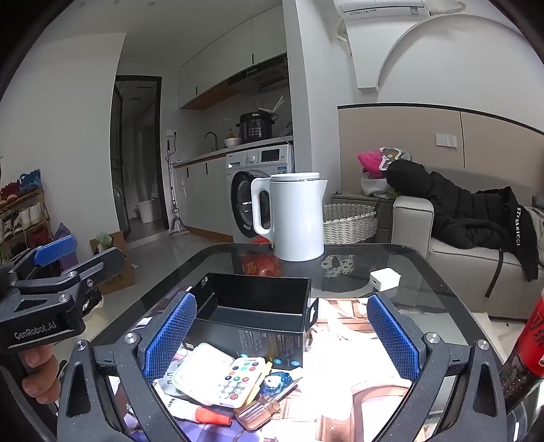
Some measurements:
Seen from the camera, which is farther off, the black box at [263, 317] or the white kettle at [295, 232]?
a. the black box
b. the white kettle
b

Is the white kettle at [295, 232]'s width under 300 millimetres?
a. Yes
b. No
a

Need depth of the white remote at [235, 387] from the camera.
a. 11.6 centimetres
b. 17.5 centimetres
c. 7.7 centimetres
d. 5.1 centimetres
b

